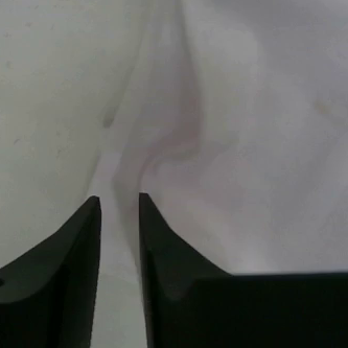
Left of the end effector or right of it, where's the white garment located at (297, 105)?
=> Right
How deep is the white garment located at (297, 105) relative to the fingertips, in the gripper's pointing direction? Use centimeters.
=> 5.7 cm
